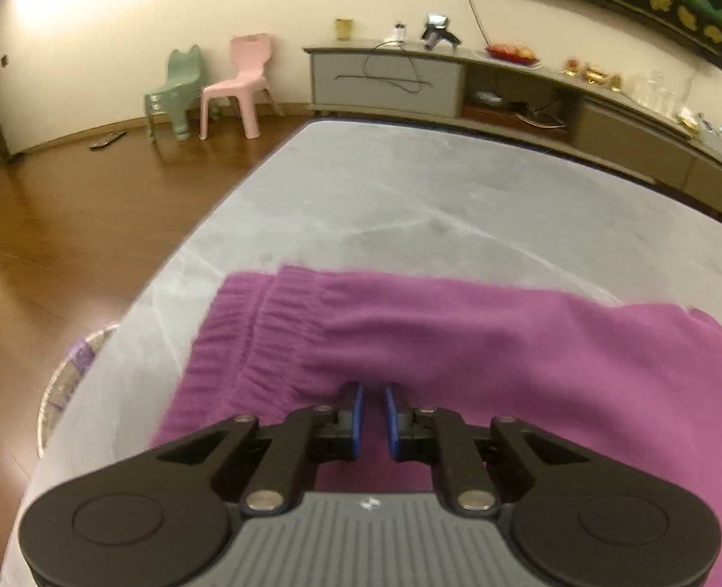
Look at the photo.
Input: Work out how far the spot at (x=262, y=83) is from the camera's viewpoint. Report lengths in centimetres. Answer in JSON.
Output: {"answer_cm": 152.0}
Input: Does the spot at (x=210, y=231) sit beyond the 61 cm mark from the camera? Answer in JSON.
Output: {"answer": false}
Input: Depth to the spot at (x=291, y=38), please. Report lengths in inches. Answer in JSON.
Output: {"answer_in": 56.6}
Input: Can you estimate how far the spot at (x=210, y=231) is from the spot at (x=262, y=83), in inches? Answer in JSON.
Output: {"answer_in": 64.7}
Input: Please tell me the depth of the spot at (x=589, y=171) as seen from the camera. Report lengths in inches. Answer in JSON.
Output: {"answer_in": 14.2}
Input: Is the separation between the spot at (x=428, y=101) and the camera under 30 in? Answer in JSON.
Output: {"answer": false}
